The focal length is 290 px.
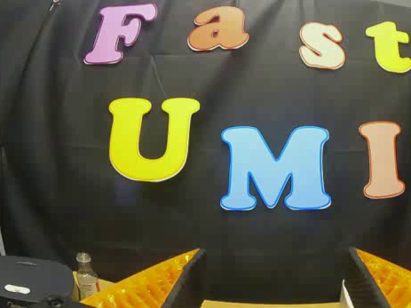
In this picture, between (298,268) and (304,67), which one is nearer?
(298,268)

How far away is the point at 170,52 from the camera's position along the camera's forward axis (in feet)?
3.347

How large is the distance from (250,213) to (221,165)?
0.197m

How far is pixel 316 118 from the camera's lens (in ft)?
2.940

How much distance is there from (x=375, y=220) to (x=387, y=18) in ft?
3.292

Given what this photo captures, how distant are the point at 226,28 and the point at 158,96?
1.316 ft

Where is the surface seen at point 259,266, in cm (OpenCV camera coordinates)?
(15.2, 41.4, 83.9)

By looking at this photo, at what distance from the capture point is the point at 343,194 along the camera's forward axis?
835 mm

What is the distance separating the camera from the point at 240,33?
3.271ft

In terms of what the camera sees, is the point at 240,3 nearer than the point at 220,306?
No

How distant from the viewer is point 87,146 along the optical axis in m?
0.994

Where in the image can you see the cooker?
(20, 282)

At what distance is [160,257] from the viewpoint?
909mm

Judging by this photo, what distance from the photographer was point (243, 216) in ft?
2.884

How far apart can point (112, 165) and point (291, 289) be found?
76.2cm

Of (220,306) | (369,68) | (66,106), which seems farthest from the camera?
(66,106)

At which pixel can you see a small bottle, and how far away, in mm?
(86, 273), 682 mm

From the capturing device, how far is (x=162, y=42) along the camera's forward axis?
103.5 centimetres

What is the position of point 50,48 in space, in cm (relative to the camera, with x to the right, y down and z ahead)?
(-74.4, -49.8, 106.5)
